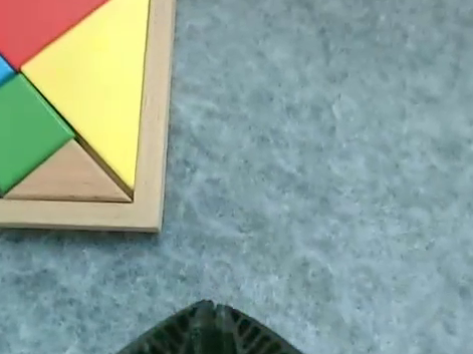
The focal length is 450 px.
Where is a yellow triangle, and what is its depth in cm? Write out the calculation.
Position in the image: (88, 72)
Edges: (29, 79), (141, 88)
Size in the image = sqrt((141 - 29)**2 + (88 - 79)**2) = 112 px
Real size ~ 4.4 cm
Distance = focal length * real size / size in the image = 450 * 4.4 / 112 = 17.7 cm
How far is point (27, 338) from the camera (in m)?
0.172
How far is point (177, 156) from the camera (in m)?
0.189
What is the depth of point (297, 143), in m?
0.193
